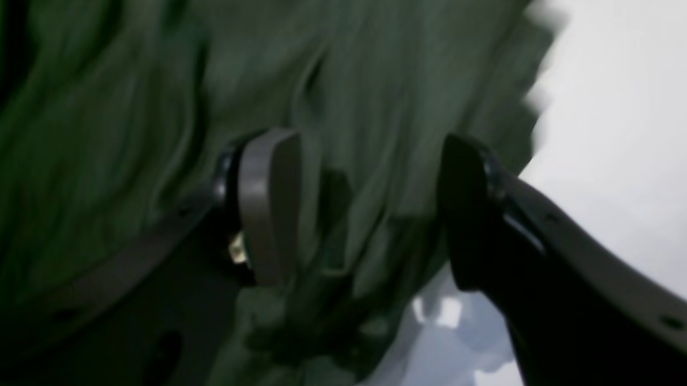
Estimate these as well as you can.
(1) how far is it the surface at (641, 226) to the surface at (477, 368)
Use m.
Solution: Approximately 0.119 metres.
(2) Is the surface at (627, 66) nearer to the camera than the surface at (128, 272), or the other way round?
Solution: The surface at (128, 272).
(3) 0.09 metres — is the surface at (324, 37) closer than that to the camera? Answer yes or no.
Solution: No.
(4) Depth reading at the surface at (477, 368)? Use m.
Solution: Approximately 0.204 metres.
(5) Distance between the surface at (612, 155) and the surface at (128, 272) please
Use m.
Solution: Approximately 0.216 metres.
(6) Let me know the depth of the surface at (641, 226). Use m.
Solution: Approximately 0.182 metres.
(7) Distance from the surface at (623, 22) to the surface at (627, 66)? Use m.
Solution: Approximately 0.022 metres.
